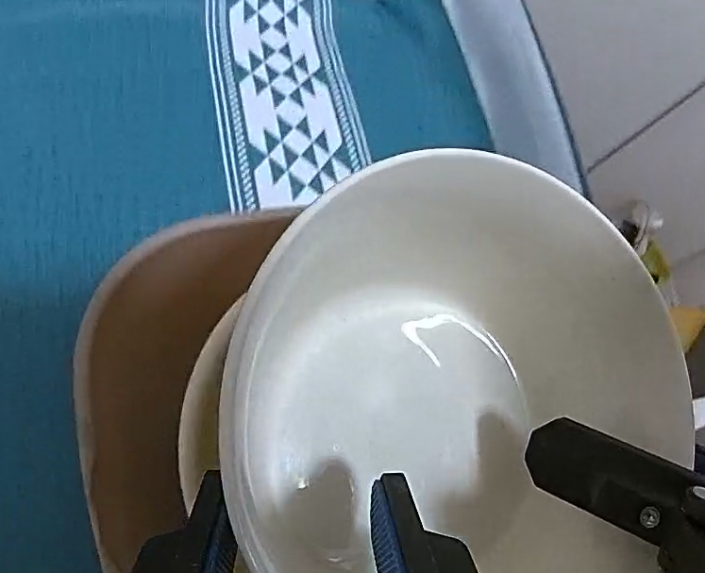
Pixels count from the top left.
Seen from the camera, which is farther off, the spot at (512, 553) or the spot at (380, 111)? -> The spot at (380, 111) is further.
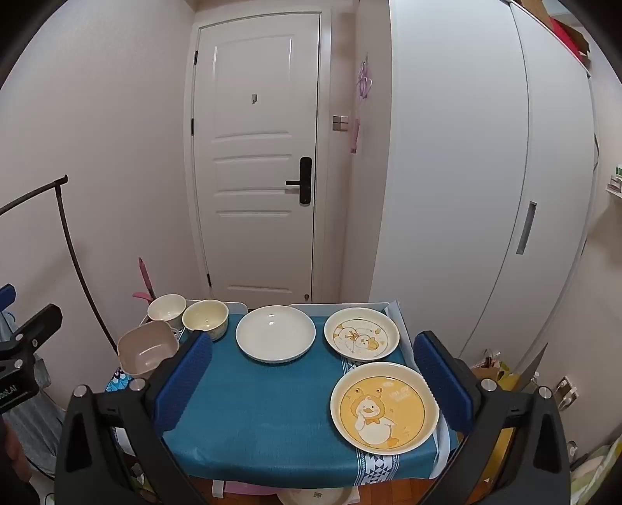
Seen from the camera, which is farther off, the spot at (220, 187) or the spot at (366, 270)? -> The spot at (220, 187) is further.
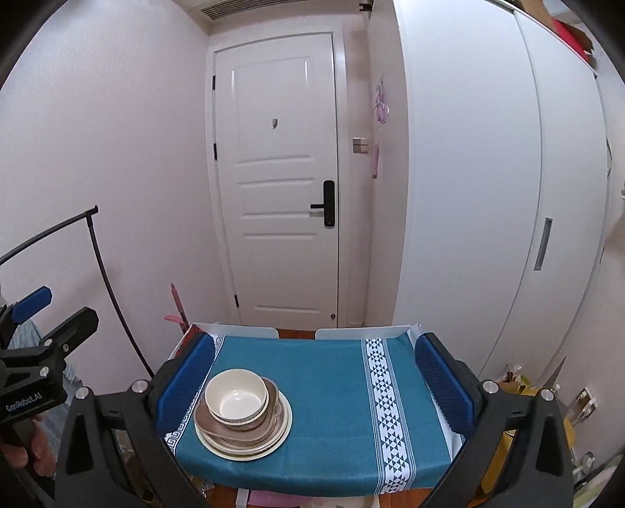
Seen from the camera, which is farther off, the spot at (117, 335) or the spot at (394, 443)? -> The spot at (117, 335) is further.
